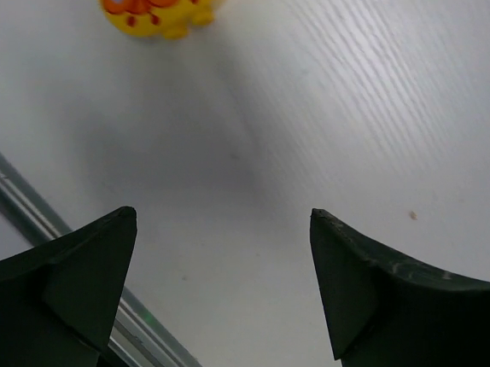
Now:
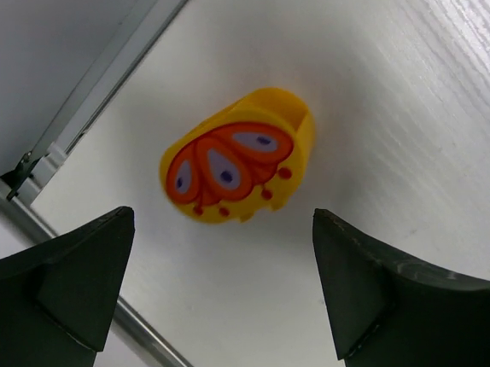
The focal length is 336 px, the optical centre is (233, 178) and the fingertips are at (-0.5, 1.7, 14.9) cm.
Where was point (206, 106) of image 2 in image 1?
out of view
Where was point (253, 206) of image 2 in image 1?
[182, 10]
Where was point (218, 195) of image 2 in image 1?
[150, 1]
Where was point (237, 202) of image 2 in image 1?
[167, 8]
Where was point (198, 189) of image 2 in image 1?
out of view
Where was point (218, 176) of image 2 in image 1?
out of view
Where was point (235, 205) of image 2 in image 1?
[165, 11]
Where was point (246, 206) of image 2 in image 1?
[175, 11]
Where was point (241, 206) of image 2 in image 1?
[170, 12]
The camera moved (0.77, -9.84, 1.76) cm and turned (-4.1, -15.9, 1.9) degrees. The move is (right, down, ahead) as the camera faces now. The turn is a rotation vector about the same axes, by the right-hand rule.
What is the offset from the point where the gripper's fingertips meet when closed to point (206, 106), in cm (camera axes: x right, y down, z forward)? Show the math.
In image 1: out of view, so can't triangulate
Depth ≈ 15.3 cm
Right of the camera = (x - centre x) · depth / focal length = (206 - 233) · 15.3 / 336 = -1.2 cm
Down from the camera = (y - centre y) · depth / focal length = (106 - 178) · 15.3 / 336 = -3.3 cm
From the fingertips = (right, down, depth) - fingertips = (-1.2, -3.3, 15.3) - (-0.5, 1.7, 14.9) = (-0.7, -5.0, 0.4) cm
Between the fingers? no
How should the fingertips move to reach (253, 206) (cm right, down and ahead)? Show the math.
In image 1: (182, 10)
Lens distortion: small
Without the rotation = (182, 10) rotated by (4.1, 15.9, -1.9) degrees = (270, -20)
Shift in y = -20 - 206 = -226 px
Pixels from centre = -20 - 178 = -198 px
Depth = (focal length · move down - pixels from centre · move ahead) / shift = (336 · (-9.84) - (-198) · 1.76) / (-226) = (-3306.24 - (-348.48)) / (-226) = -2957.76 / (-226) = 13.1 cm
Right of the camera = (x - centre x) · depth / focal length = (253 - 233) · 13.1 / 336 = 0.8 cm
Down from the camera = (y - centre y) · depth / focal length = (206 - 178) · 13.1 / 336 = 1.1 cm
From the fingertips = (right, down, depth) - fingertips = (0.8, 1.1, 13.1) - (-0.5, 1.7, 14.9) = (1.3, -0.6, -1.8) cm
Between the fingers? maybe
